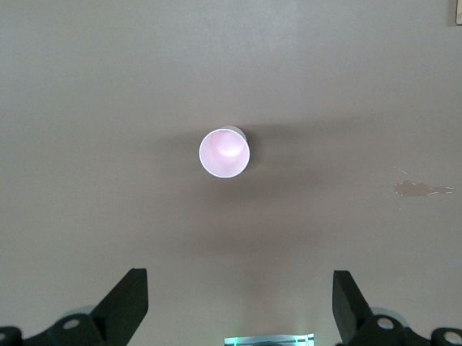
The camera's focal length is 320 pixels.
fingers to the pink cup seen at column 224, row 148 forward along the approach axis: 0.390 m.
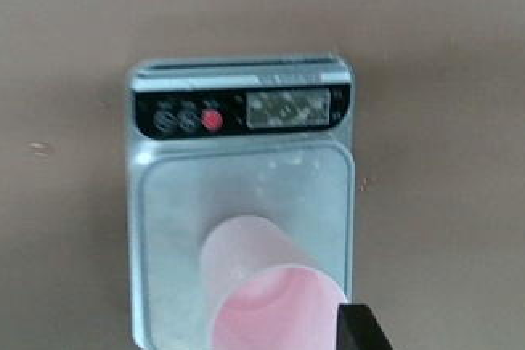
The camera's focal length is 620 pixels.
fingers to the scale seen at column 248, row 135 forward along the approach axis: 0.235 m.
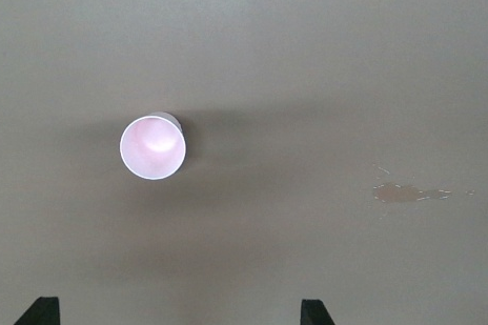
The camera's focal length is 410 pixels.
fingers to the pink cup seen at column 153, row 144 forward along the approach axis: 0.388 m.
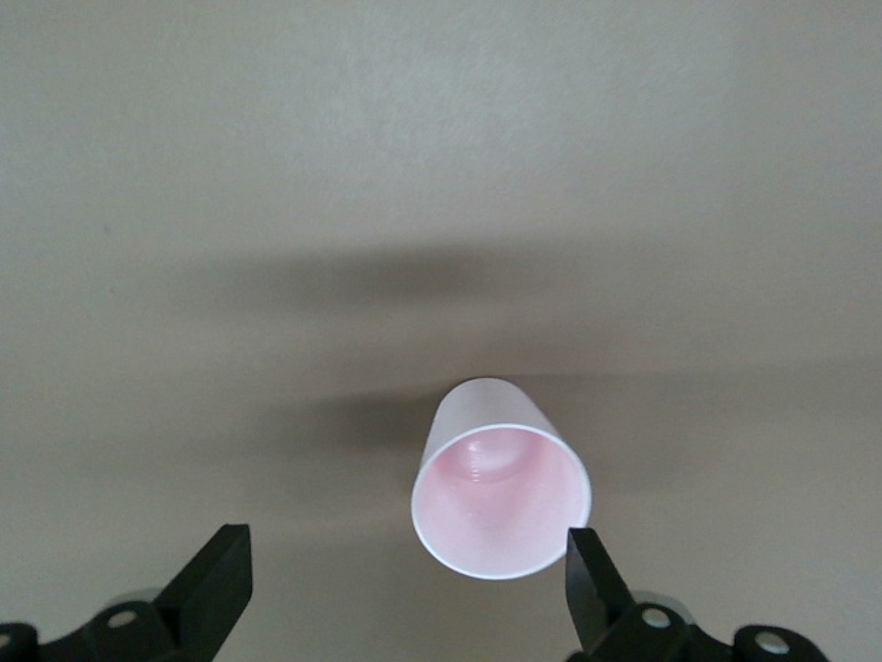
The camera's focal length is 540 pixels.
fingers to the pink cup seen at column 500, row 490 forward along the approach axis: 0.128 m.
